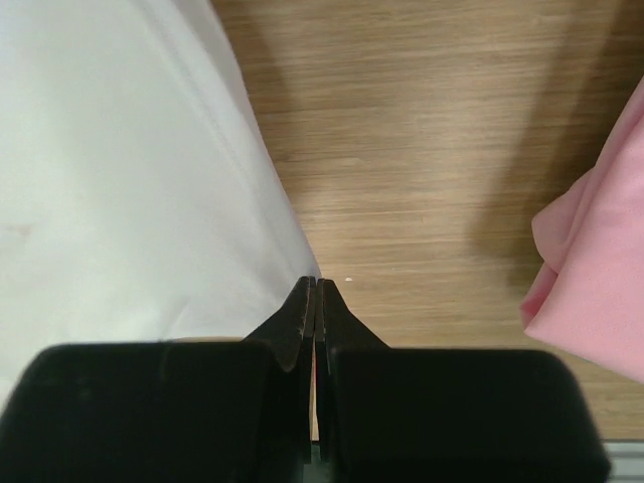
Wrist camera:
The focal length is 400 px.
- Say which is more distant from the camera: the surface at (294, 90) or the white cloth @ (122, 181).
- the white cloth @ (122, 181)
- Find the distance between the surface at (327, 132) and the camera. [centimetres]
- 22.5 cm
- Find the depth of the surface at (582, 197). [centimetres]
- 19.1 cm
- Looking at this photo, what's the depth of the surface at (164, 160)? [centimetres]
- 24.1 cm
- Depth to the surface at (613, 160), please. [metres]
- 0.169 m
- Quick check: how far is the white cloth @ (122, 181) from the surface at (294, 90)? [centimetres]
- 12.5 cm
